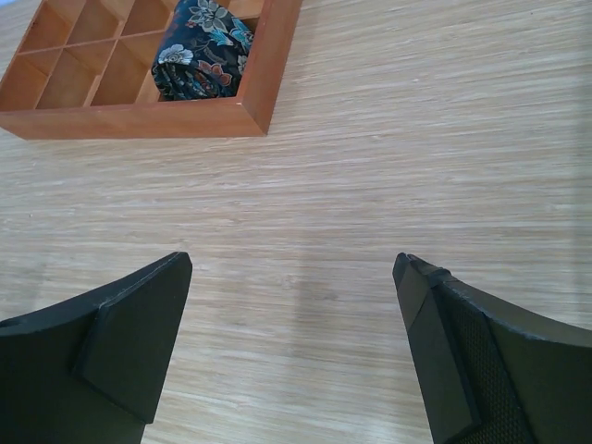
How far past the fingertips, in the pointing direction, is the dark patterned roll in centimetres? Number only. 18.6
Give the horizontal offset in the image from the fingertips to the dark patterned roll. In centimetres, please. left by 7.2
